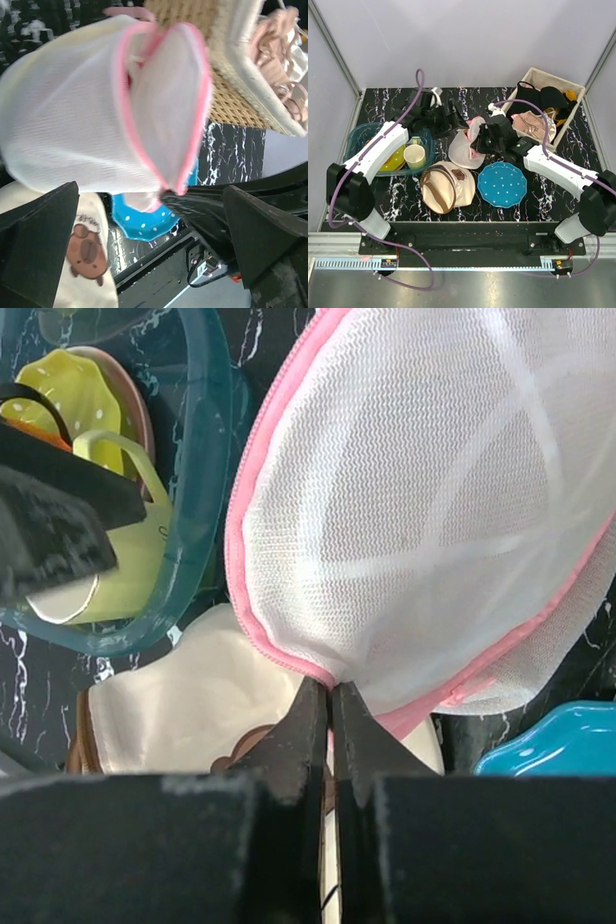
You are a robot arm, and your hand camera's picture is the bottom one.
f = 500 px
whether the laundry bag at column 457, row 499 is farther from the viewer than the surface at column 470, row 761 No
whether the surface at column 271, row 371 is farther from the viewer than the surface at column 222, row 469 Yes
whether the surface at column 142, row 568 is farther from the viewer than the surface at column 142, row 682 Yes
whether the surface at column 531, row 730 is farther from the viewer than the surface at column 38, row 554 Yes
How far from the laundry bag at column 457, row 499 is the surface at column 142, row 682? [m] 0.188
